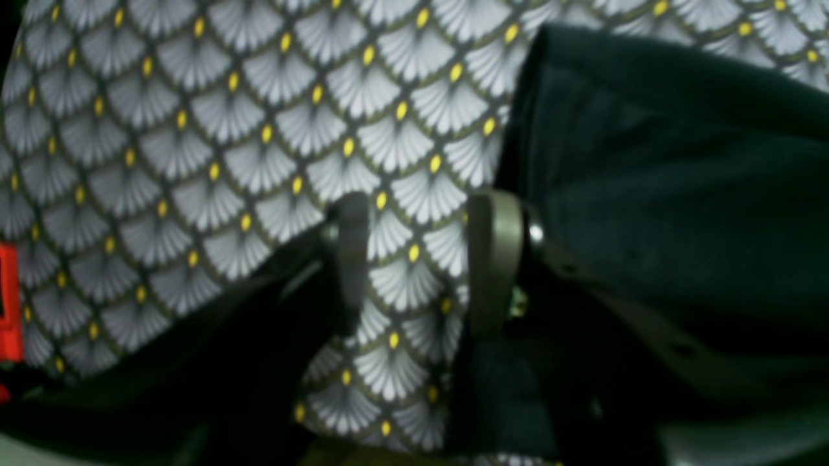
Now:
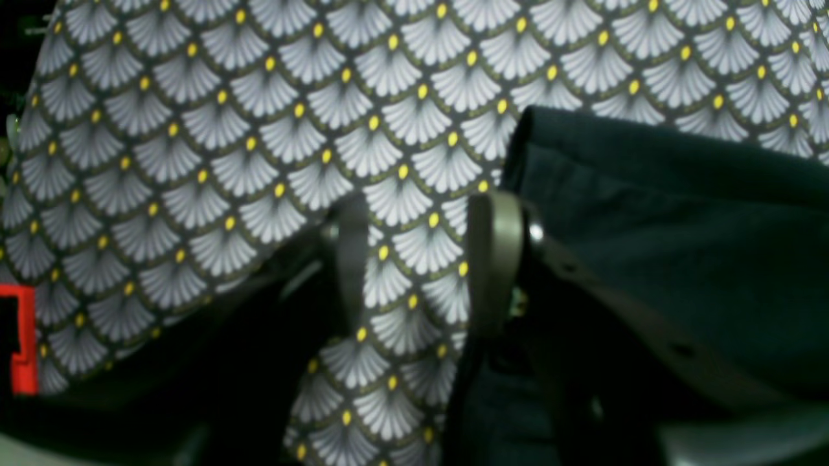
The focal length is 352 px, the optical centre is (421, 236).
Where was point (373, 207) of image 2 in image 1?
[369, 151]
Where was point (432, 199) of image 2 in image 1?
[434, 140]
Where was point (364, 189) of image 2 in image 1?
[359, 130]
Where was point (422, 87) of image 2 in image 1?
[422, 13]
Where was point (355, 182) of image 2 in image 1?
[349, 122]
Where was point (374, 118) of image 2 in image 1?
[369, 50]
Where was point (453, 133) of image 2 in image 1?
[456, 66]
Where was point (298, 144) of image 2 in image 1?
[284, 83]
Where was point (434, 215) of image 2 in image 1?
[435, 158]
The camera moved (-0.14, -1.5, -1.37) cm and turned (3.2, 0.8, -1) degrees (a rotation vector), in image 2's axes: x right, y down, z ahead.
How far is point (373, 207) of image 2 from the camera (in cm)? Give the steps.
Match in image 1: (369, 151)
Lens distortion: small
Corrected for the turn = (369, 151) rotated by (-3.2, -0.8, 1) degrees = (366, 170)
Shift in y = 170 − 207 = -37 px
Pixels from centre = 170 − 236 = -66 px
Depth = (focal length × move down − pixels from centre × move ahead) ÷ shift = (352 × (-1.5) − (-66) × (-1.37)) ÷ (-37) = (-528 − 90.42) ÷ (-37) = -618.42 ÷ (-37) = 16.7 cm
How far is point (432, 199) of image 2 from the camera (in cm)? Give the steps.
Match in image 1: (434, 140)
Lens distortion: small
Corrected for the turn = (434, 140) rotated by (-3.2, -0.8, 1) degrees = (430, 161)
Shift in y = 161 − 199 = -38 px
Pixels from centre = 161 − 236 = -75 px
Depth = (focal length × move down − pixels from centre × move ahead) ÷ shift = (352 × (-1.5) − (-75) × (-1.37)) ÷ (-38) = (-528 − 102.75) ÷ (-38) = -630.75 ÷ (-38) = 16.6 cm
